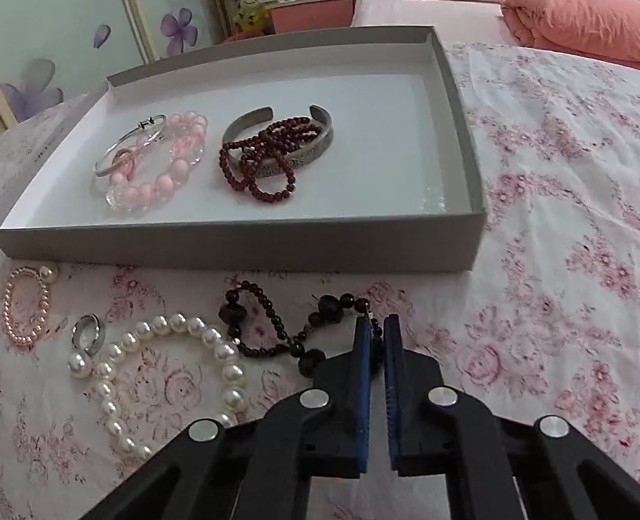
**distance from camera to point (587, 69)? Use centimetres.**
23 centimetres

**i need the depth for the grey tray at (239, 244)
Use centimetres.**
14 centimetres

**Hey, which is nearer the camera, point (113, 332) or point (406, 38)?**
point (113, 332)

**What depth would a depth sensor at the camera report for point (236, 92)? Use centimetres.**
27 centimetres

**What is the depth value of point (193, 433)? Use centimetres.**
7 centimetres

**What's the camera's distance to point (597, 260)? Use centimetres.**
13 centimetres

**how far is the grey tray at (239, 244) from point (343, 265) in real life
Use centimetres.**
4 centimetres

